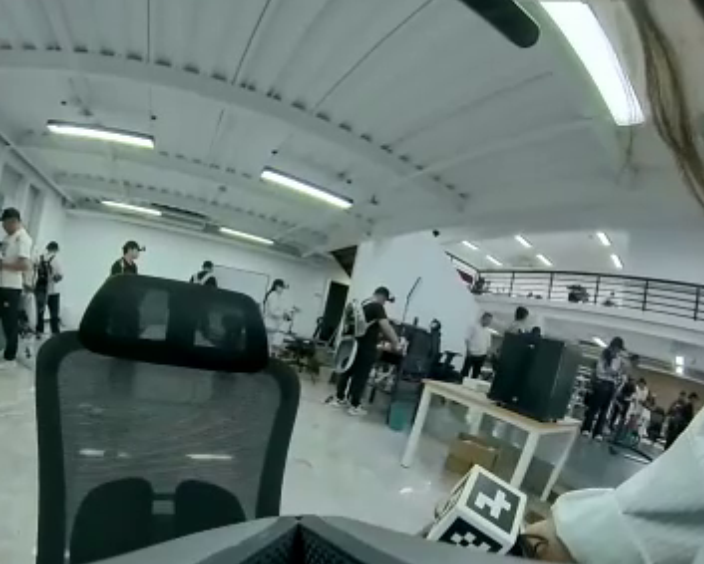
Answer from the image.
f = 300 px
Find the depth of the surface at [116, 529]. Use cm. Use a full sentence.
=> The camera sees the surface at [116, 529] at a depth of 29 centimetres.
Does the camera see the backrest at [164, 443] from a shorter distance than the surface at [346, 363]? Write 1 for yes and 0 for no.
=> 1
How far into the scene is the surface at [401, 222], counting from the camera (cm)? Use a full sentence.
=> The distance from the camera to the surface at [401, 222] comes out to 478 centimetres.
